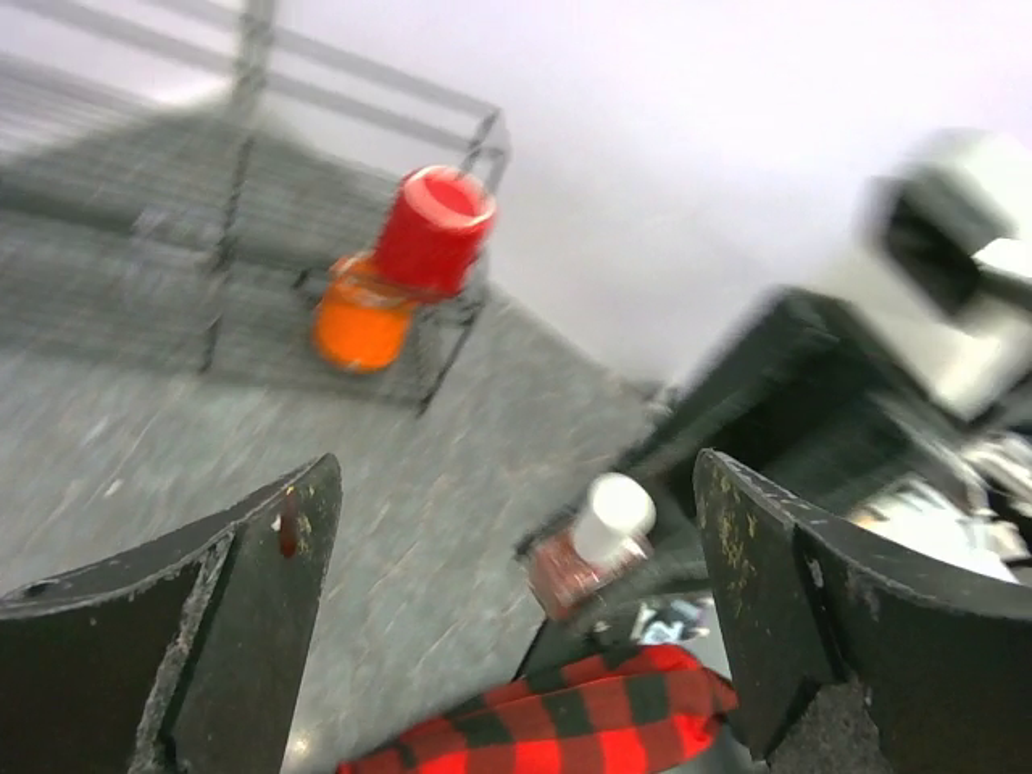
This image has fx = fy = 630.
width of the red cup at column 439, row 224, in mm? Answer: Approx. 77 mm.
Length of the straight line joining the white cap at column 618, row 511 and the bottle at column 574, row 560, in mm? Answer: Approx. 32 mm.
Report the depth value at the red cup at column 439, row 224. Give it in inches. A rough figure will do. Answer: Approx. 20 in.
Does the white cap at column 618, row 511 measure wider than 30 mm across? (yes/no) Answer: No.
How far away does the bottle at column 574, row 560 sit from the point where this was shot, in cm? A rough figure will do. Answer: Approx. 19 cm.
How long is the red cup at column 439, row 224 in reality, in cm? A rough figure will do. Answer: Approx. 11 cm.
